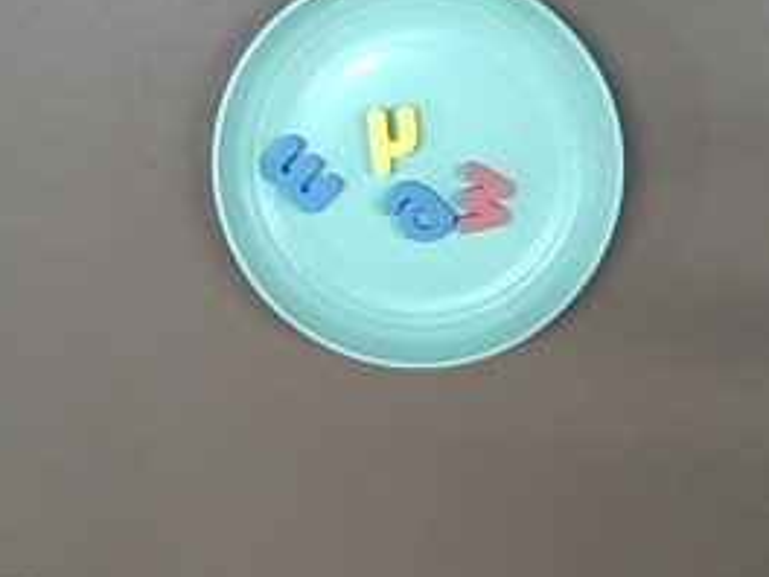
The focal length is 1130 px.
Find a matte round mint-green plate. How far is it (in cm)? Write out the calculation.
Pixel: (356, 252)
Edge pixels: (214, 164), (621, 164)
Span in pixels = 621 - 214 = 407 px
Actual span ≈ 20.0 cm
Depth = focal length * actual span / span in pixels = 1130 * 20.0 / 407 = 55.5 cm
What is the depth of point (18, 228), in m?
0.587
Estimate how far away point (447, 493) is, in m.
0.612
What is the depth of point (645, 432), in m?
0.602
